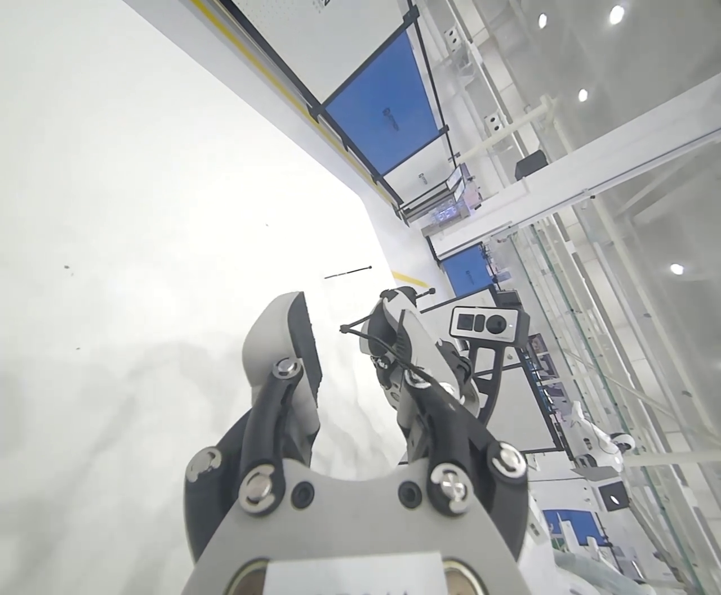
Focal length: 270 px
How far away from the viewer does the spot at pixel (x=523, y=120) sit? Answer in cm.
About 391.0 cm.

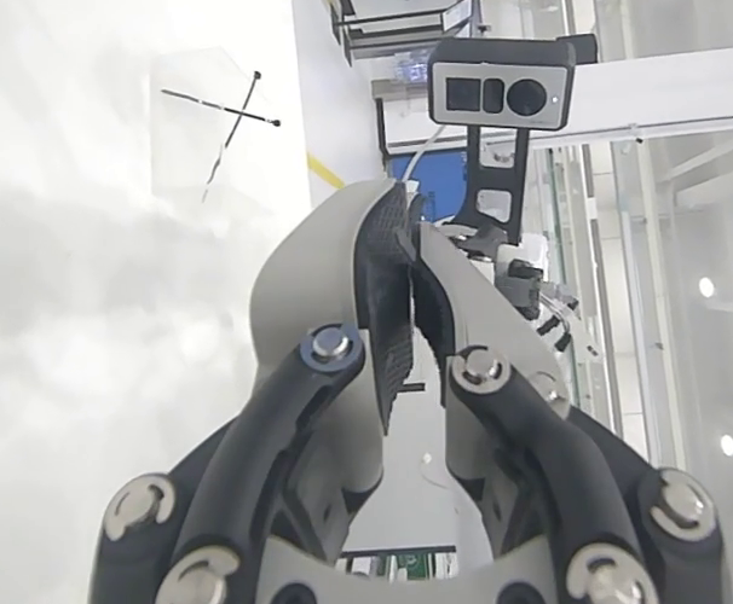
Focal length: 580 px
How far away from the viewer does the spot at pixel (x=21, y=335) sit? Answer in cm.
About 23.0 cm.

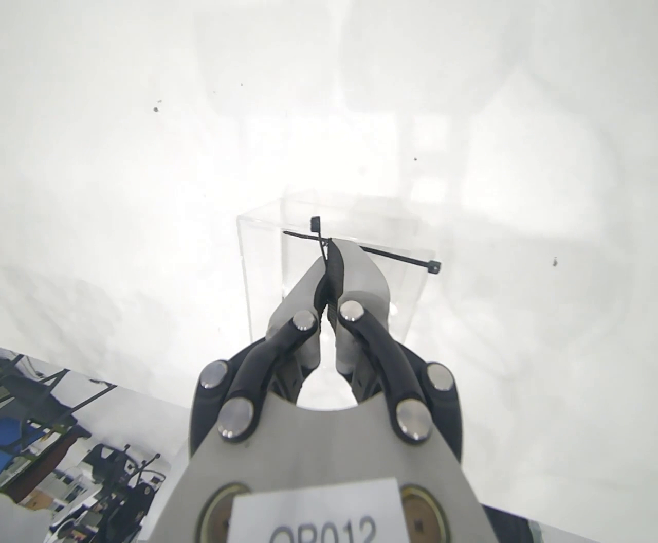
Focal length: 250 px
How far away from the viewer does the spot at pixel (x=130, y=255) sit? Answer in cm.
About 20.9 cm.

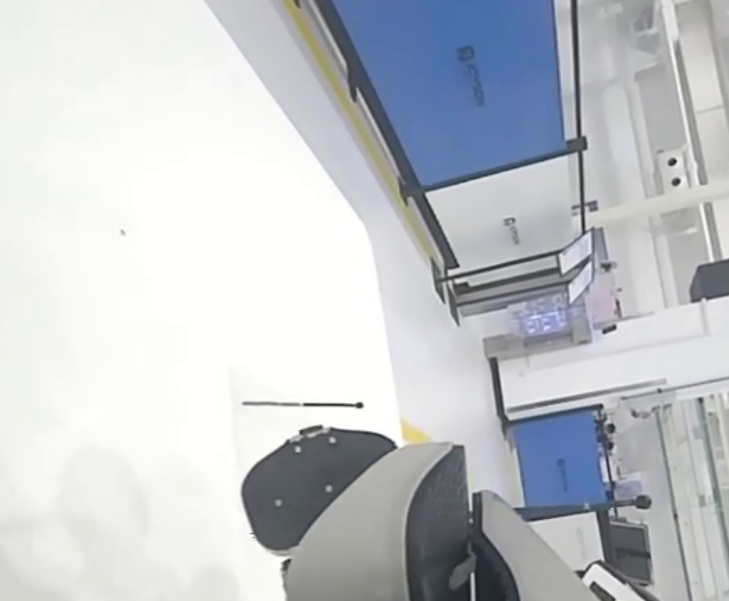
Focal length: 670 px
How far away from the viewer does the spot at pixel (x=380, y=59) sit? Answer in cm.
About 284.4 cm.

